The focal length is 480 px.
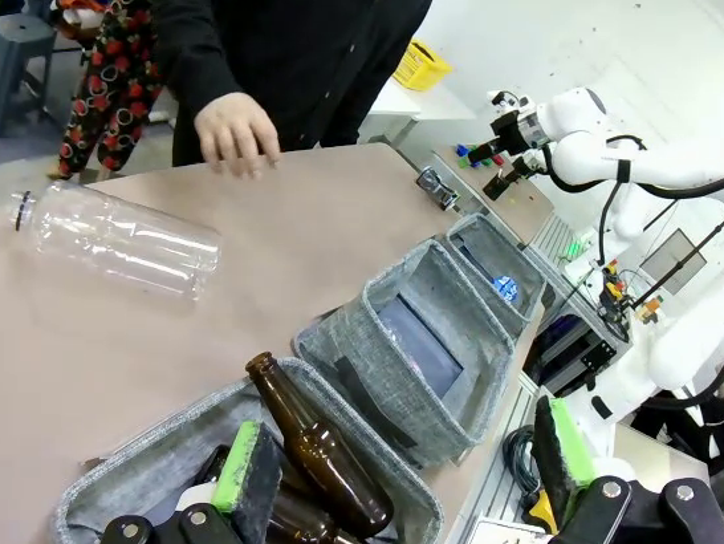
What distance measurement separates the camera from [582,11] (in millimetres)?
2499

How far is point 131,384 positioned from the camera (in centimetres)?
40.5

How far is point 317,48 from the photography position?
2.685 feet

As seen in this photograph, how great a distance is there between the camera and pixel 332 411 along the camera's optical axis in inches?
17.67

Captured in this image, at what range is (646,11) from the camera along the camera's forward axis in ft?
7.454

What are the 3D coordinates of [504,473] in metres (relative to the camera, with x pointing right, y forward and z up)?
(0.274, 0.847, -0.387)

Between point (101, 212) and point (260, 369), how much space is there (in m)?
0.227

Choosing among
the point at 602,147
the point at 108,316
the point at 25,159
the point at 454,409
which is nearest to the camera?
the point at 108,316

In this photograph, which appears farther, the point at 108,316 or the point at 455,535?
the point at 455,535

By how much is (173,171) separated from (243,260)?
178 millimetres

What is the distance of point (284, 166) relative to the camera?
2.759ft

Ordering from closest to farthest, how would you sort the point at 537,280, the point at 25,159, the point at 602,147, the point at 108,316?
the point at 108,316 → the point at 602,147 → the point at 537,280 → the point at 25,159

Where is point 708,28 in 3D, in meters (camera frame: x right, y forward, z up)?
(2.048, 2.080, 1.497)

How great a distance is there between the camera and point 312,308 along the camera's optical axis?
62.9 centimetres

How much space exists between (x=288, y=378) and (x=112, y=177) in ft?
5.005

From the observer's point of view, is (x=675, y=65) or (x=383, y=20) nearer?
(x=383, y=20)

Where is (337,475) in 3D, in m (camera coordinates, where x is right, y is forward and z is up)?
(-0.022, 0.389, -0.175)

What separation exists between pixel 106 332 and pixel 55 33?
1.812 metres

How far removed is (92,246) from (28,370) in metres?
0.141

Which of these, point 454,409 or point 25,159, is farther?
point 25,159

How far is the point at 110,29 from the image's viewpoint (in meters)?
1.217

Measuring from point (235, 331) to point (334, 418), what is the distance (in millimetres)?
158

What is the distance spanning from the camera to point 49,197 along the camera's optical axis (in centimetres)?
39.3
